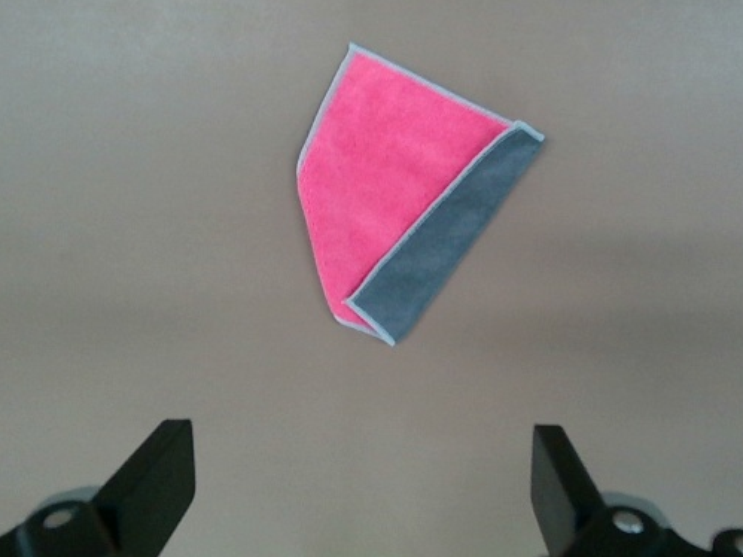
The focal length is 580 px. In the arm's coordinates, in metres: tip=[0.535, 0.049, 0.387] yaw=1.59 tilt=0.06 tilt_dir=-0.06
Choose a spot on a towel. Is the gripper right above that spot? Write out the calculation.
Towel: pixel (407, 167)
Going straight down, the gripper lands at: (392, 217)
Offset right in the picture ≈ 0.016 m
Offset up in the picture ≈ 0.047 m
Picture right, in the arm's axes = (cos(yaw), sin(yaw)) = (cos(1.59), sin(1.59)) = (-0.019, 1.000)
Picture up, in the arm's axes = (-sin(yaw), cos(yaw)) = (-1.000, -0.019)
Move = offset right × picture right + offset up × picture up = 0.016 × (-0.019, 1.000) + 0.047 × (-1.000, -0.019) = (-0.047, 0.015) m
Goal = tip + move = (0.535, 0.049) + (-0.047, 0.015) = (0.488, 0.064) m
Distance to move = √((-0.047)² + 0.015²) = 0.049 m
Lined up (within 0.02 m)? 0.049 ≥ 0.02, so no
